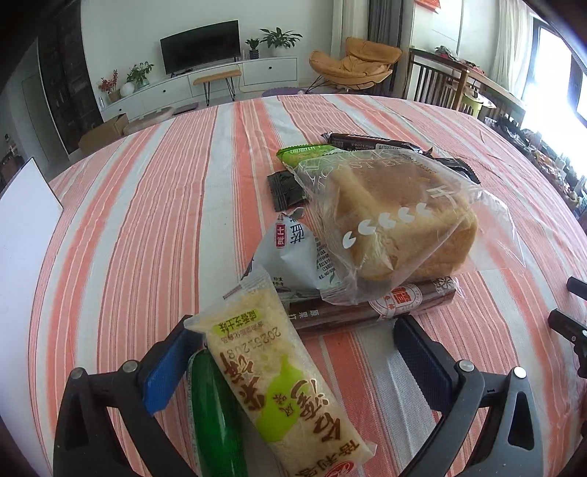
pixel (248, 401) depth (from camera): 2.7 inches
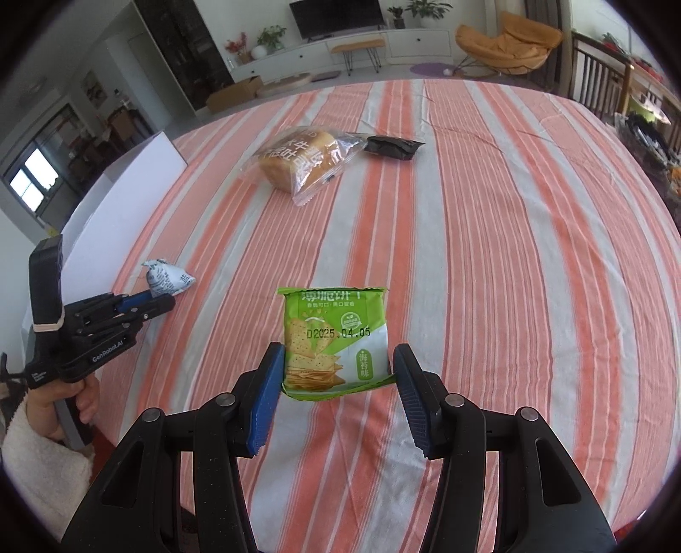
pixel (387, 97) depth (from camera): 14.5 inches
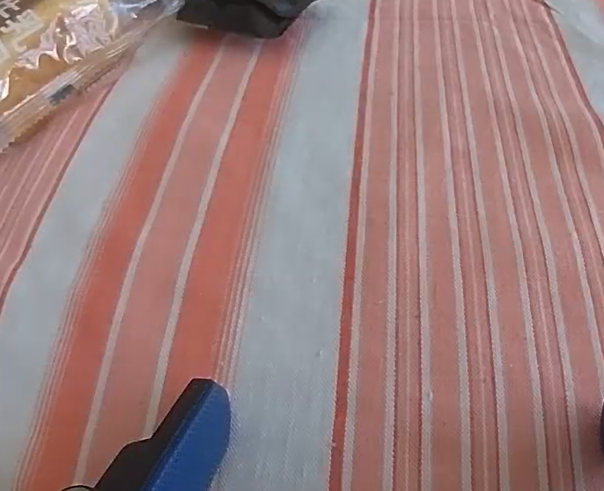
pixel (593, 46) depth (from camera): 7.5 inches
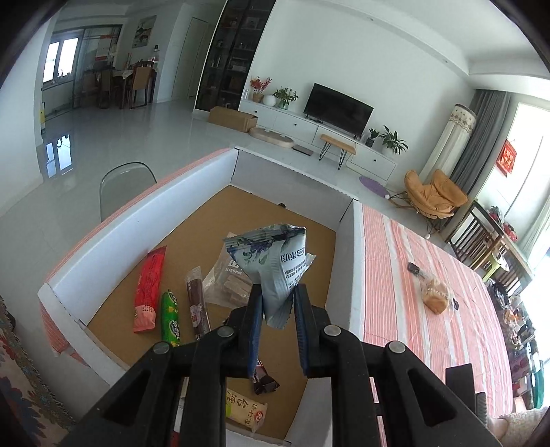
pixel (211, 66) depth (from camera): 92.9 inches
